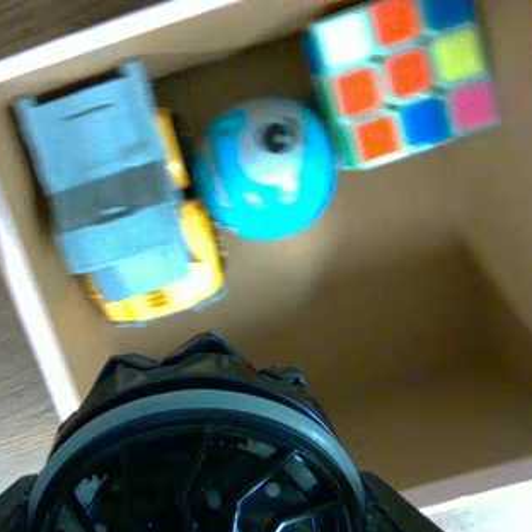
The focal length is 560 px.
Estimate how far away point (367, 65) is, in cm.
20.5
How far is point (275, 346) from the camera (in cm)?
28.8
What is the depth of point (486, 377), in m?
0.268
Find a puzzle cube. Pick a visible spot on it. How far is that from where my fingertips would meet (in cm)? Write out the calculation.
Where the fingertips would meet: pixel (199, 504), depth ≈ 9.5 cm
Puzzle cube: pixel (399, 69), depth ≈ 20.4 cm
Ahead = object depth − fingertip depth = 20.4 − 9.5 = 10.9 cm
Right of the fingertips ≈ 7.3 cm
Down from the fingertips ≈ -12.3 cm
Total distance = √(ahead² + right² + down²) = √(10.9² + 7.3² + (-12.3)²) = 18.0 cm
